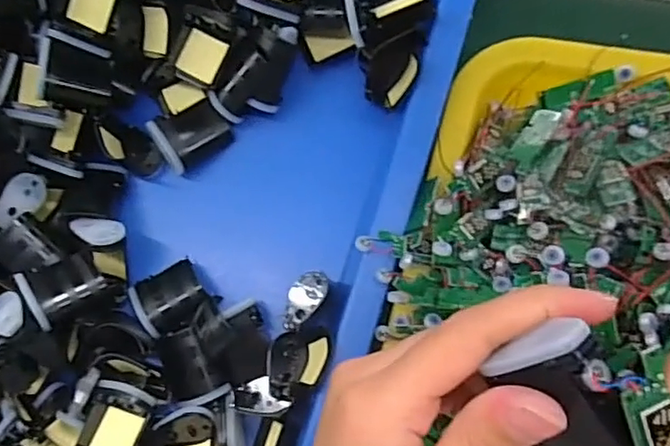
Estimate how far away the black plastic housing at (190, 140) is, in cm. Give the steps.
Edges: (158, 153), (223, 115)
Real span ≈ 4.6 cm
Apparent span = sqrt((223 - 158)^2 + (153 - 115)^2) = 75 px
Focal length ≈ 560 px
Depth = focal length * real span / apparent span = 560 * 4.6 / 75 = 34.3 cm
